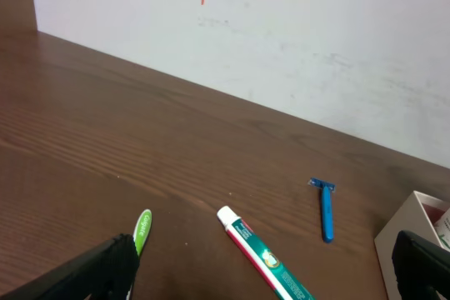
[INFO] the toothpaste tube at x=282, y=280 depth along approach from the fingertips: 10.4cm
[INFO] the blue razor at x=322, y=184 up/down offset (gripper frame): 15.3cm down
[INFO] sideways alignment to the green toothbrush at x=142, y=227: 11.2cm to the left
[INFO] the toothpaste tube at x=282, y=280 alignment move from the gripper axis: 2.2cm to the right, 14.9cm down
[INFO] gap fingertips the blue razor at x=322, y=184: 32.7cm
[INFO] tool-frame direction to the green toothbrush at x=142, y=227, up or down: down
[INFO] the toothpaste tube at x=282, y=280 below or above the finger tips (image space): below
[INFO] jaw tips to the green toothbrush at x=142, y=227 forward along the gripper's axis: 13.0cm
